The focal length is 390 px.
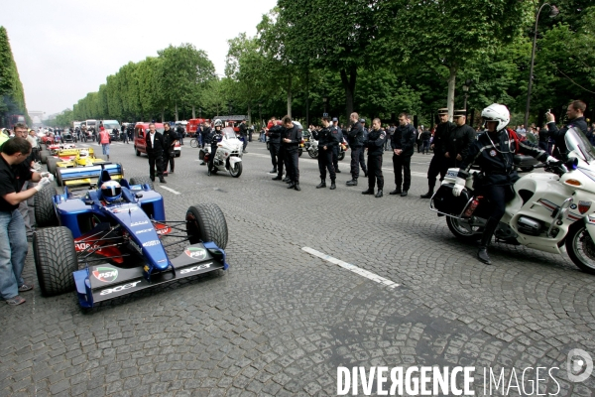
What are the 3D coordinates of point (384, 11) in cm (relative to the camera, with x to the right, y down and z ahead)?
(537, -1157, 2405)

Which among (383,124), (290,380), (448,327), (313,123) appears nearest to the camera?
(290,380)

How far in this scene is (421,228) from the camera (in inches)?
259

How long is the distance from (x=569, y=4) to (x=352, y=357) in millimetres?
39581

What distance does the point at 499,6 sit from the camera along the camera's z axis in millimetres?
19438

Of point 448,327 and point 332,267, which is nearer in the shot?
point 448,327

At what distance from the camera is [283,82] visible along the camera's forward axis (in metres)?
42.2

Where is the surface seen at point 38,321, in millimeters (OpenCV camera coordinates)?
(-2451, 1157, 3672)

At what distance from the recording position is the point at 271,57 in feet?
130

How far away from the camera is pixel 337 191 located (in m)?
10.3

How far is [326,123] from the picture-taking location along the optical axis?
1078 centimetres

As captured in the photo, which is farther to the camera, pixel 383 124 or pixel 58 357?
pixel 383 124

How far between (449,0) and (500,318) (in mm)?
21640

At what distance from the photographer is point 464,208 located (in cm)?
549

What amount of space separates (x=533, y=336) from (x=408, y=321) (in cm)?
101

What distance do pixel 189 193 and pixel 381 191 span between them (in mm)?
4952

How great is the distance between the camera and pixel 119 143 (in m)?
40.2

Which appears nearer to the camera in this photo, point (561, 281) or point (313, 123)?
point (561, 281)

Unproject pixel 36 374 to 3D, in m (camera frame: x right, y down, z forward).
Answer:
(-1.94, 1.30, 2.88)

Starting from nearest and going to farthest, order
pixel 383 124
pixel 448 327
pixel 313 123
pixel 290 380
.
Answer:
pixel 290 380, pixel 448 327, pixel 383 124, pixel 313 123

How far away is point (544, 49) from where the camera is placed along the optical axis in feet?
93.2

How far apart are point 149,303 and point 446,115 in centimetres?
698

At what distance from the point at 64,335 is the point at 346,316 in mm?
2495
